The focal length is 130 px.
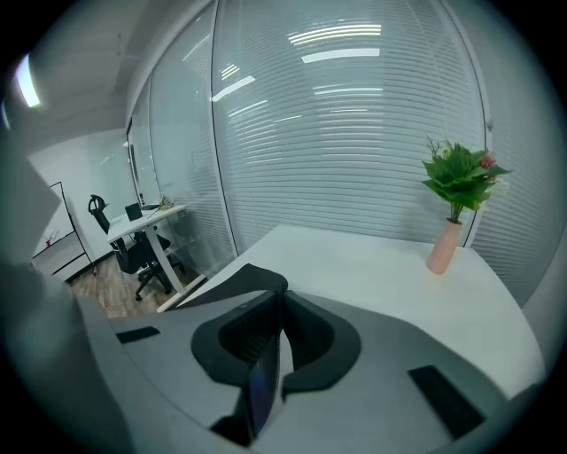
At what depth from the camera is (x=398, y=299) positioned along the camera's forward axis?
19.8cm

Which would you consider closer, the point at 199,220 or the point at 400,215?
the point at 400,215

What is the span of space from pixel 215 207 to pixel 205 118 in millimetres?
511

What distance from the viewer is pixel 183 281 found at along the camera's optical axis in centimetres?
124.4

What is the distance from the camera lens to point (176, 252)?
151.0cm

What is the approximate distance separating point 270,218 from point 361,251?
0.400 m

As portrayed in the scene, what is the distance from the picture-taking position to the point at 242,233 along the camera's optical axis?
0.748m

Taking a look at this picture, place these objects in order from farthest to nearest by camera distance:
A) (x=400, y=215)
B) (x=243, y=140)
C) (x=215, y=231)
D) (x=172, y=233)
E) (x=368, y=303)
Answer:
(x=172, y=233) > (x=215, y=231) > (x=243, y=140) > (x=400, y=215) > (x=368, y=303)

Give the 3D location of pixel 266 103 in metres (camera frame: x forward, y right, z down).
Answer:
(0.414, -0.069, -0.479)

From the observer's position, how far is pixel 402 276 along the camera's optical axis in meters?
0.245

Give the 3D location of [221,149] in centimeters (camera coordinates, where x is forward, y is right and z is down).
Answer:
(59.1, -31.8, -38.8)

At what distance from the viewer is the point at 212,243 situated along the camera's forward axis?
93.7cm

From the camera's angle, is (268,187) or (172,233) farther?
(172,233)

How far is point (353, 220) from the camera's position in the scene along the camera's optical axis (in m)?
0.444

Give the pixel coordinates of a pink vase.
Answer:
(441, 246)

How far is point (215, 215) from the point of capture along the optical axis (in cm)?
78.6

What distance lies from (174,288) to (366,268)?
1.710 m

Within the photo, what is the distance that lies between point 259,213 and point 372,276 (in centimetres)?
52.0
